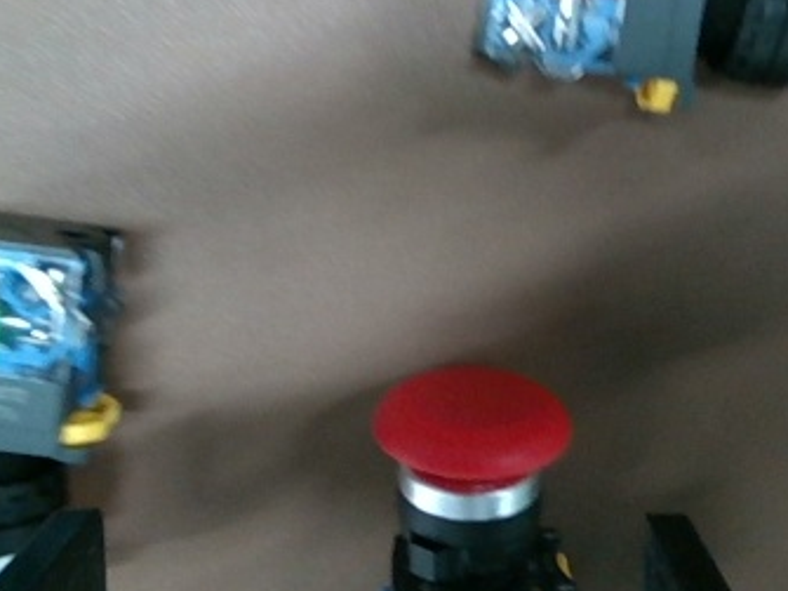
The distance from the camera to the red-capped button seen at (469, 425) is 0.174 m.
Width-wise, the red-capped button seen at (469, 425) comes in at 0.038 m.
